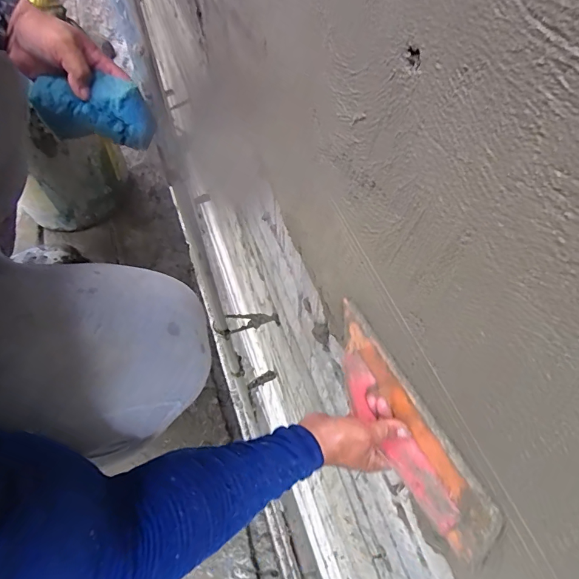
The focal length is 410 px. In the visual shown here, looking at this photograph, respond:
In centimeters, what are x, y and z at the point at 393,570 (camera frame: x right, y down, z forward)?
(29.0, 78.4, 115.0)

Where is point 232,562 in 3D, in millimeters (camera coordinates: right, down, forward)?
(-78, 375, 566)

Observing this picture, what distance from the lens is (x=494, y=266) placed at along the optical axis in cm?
30.2

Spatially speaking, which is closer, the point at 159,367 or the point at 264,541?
the point at 159,367

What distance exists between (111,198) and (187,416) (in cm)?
57.2

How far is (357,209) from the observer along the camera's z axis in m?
0.52

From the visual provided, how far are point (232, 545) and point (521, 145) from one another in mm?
595

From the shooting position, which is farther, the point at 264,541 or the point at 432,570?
the point at 432,570

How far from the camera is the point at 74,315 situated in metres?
0.36

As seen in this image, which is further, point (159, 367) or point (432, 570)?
point (432, 570)

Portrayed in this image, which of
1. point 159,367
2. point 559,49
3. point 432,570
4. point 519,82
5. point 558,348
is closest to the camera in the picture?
point 559,49

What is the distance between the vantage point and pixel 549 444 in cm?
29.8

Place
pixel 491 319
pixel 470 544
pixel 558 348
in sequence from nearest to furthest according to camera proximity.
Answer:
pixel 558 348
pixel 491 319
pixel 470 544

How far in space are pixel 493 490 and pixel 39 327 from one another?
43.5 cm

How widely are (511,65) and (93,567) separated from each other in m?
0.43

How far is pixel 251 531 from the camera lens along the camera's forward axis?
601 mm

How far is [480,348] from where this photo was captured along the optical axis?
1.144 feet

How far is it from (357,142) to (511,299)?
0.845 feet

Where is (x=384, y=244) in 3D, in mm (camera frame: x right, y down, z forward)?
(108, -51, 468)

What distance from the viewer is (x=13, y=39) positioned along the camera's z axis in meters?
0.47

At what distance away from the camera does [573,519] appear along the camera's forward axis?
0.30 m

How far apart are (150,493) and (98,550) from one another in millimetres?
84

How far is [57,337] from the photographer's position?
35.1 centimetres
